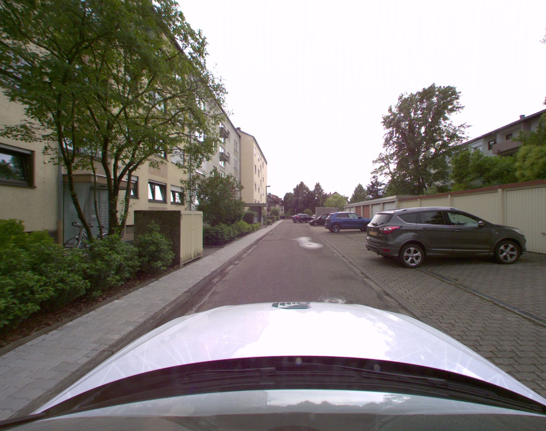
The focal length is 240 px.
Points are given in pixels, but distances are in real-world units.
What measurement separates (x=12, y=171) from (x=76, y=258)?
755cm

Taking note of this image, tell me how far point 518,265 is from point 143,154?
9.86 m

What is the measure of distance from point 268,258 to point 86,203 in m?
6.55

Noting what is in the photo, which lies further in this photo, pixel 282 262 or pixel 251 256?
pixel 251 256

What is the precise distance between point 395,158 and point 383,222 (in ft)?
112

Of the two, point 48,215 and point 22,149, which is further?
point 48,215

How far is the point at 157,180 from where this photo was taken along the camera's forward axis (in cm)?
1442

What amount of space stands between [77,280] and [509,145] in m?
41.1

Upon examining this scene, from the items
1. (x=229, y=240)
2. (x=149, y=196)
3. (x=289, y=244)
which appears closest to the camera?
(x=289, y=244)

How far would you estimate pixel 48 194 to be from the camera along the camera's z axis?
8.19 m

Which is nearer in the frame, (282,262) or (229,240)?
(282,262)

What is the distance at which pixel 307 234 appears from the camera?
17.3m

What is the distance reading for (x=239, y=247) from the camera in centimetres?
1062

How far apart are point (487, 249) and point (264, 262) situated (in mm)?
6454

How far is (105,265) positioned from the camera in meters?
4.03

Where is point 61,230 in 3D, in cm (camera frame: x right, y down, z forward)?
(-714, 51, 851)

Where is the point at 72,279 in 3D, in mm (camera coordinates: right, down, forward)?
(-2748, 864, 3456)

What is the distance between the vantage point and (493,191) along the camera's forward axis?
8874 mm

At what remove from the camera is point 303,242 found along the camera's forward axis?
1249 cm

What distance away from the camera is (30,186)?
7723 mm

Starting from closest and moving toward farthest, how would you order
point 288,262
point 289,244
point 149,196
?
point 288,262 < point 289,244 < point 149,196

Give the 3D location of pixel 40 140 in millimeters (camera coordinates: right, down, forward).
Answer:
(-5112, -1641, 5543)

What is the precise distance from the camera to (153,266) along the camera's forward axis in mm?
5619
